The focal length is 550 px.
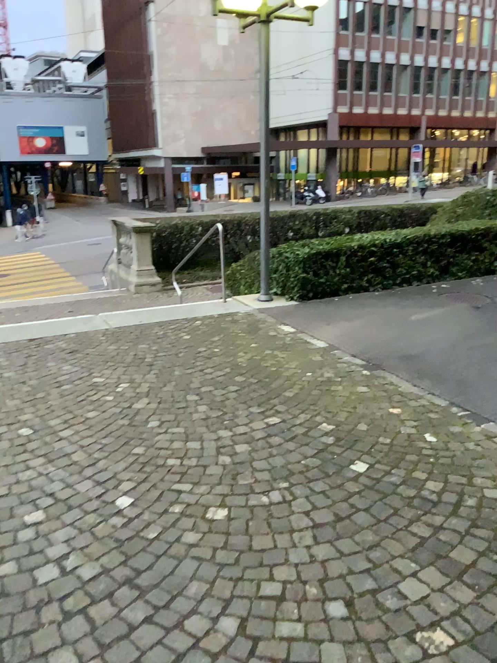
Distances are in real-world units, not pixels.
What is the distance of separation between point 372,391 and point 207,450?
4.62 ft

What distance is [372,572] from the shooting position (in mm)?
2129

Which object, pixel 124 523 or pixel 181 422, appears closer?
pixel 124 523

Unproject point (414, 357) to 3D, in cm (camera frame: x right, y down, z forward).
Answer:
(140, 28, 462)

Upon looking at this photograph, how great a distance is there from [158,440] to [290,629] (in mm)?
1585

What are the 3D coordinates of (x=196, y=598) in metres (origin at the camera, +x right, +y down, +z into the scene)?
(-0.19, 1.01, 2.02)

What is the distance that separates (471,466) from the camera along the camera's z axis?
2875 millimetres

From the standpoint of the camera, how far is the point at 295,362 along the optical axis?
4555 millimetres

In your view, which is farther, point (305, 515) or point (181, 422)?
point (181, 422)

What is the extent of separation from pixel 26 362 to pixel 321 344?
2563 mm

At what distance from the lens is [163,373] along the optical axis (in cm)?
437

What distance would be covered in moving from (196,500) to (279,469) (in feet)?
1.64

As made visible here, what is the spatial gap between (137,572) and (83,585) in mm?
206

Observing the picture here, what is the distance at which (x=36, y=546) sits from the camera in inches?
91.5

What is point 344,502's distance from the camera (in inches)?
102

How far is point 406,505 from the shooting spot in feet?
8.39

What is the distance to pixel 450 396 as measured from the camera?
3838 millimetres

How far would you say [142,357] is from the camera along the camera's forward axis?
4715mm

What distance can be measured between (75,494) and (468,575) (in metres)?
1.80

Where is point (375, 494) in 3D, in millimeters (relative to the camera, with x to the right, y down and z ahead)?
(615, 820, 2646)
